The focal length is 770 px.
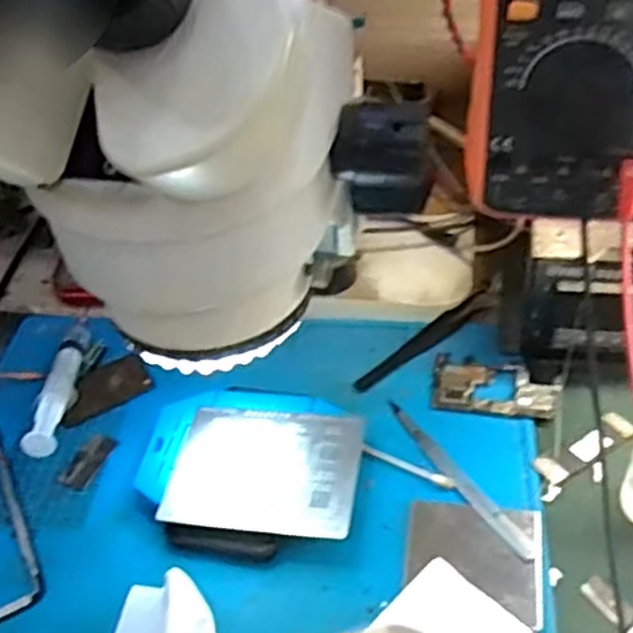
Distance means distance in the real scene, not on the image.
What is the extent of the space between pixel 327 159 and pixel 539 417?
235 millimetres

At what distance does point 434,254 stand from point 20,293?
1.021 ft

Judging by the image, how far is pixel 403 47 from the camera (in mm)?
678

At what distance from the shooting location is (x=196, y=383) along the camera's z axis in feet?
1.543

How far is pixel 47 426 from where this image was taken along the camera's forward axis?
443 millimetres

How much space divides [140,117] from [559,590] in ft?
1.000

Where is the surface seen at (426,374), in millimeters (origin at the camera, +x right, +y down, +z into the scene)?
(70, 37, 483)

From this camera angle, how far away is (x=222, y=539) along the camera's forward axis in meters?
0.397

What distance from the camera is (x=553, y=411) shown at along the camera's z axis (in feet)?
1.478

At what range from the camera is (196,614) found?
0.368m

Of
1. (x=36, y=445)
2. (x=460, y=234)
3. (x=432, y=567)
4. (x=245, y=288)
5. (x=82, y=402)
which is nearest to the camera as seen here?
(x=245, y=288)

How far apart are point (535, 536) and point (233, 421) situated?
179 mm

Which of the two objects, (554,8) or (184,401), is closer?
(554,8)

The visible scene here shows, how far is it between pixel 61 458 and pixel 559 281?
0.311 m

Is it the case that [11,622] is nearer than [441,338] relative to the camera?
Yes

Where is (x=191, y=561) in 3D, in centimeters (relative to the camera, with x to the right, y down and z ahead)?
(-6.6, 13.0, 40.3)

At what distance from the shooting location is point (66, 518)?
42.9 cm

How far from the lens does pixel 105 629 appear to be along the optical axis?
0.382 meters

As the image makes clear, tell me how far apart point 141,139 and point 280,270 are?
104 millimetres

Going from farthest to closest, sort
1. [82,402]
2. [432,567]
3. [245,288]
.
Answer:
[82,402], [432,567], [245,288]

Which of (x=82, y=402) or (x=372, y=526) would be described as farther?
(x=82, y=402)

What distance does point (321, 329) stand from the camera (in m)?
0.505

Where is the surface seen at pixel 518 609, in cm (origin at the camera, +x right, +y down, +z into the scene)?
(9.8, 14.2, 36.4)
